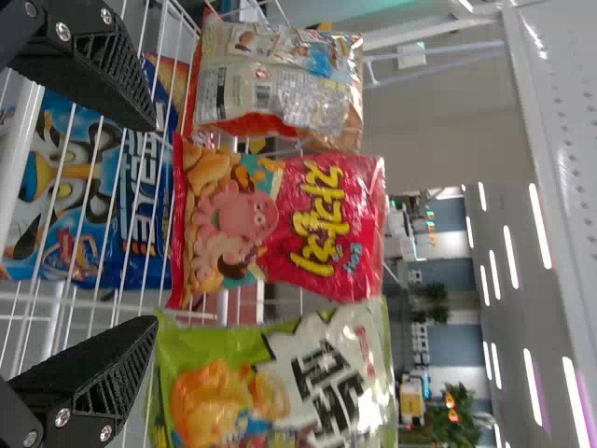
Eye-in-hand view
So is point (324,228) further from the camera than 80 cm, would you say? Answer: No
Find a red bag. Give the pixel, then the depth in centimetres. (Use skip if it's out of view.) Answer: (281,225), 34 cm
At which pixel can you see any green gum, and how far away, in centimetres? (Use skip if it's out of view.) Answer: skip
